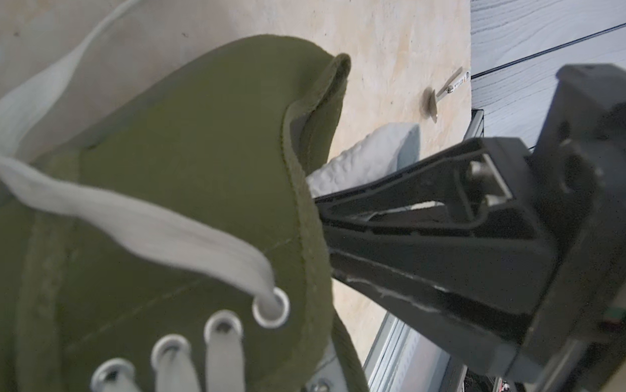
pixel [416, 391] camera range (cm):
59
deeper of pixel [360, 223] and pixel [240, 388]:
pixel [360, 223]
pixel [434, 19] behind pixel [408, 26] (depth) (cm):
5
